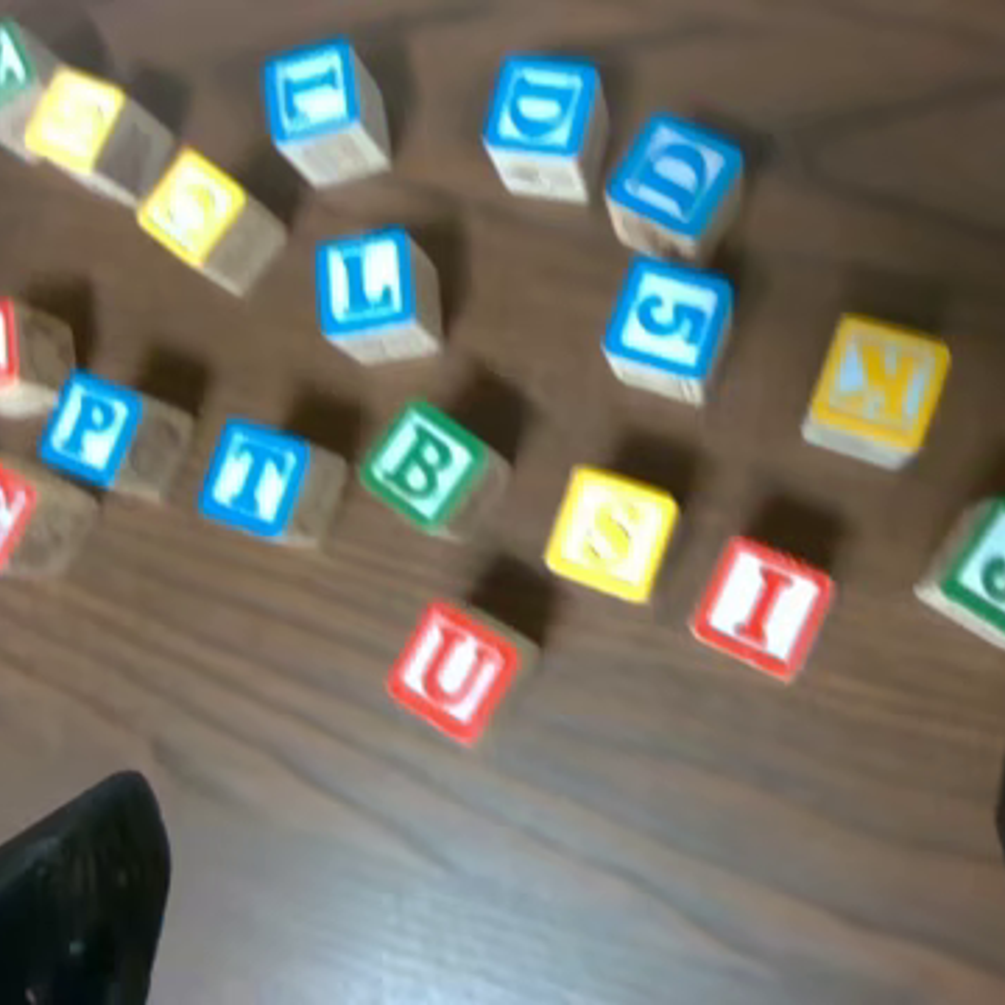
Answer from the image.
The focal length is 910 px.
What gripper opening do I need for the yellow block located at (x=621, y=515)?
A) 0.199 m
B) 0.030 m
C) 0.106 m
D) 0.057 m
B
